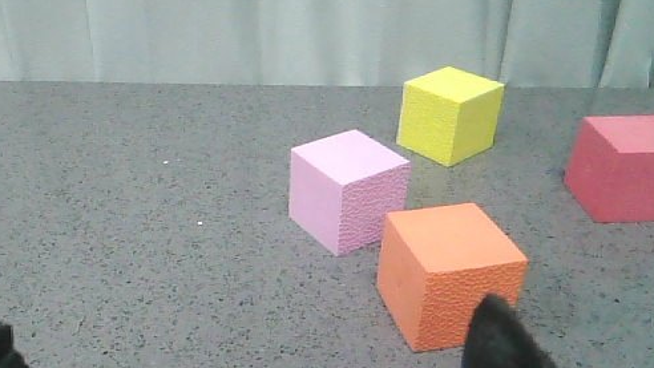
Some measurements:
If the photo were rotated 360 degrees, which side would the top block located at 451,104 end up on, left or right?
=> right
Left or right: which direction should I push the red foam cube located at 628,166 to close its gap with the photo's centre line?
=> left
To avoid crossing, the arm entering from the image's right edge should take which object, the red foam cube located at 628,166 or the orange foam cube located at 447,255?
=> the red foam cube
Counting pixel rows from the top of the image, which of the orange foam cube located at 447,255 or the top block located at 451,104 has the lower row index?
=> the top block
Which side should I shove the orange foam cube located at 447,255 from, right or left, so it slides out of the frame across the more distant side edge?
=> right
